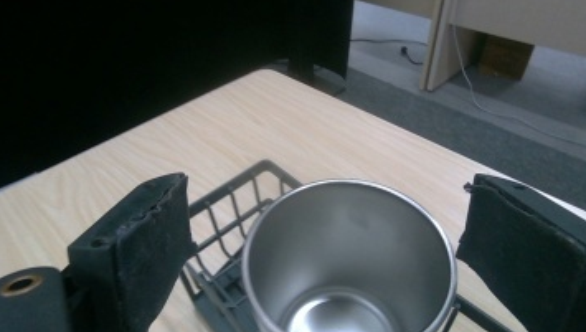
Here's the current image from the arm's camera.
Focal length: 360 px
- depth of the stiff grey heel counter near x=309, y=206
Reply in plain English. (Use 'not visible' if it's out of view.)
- not visible
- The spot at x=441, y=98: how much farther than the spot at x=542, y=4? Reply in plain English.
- Just about 16.5 inches.
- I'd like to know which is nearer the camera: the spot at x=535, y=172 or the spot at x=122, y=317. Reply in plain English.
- It's the spot at x=122, y=317.
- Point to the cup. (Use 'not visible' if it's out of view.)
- x=349, y=266
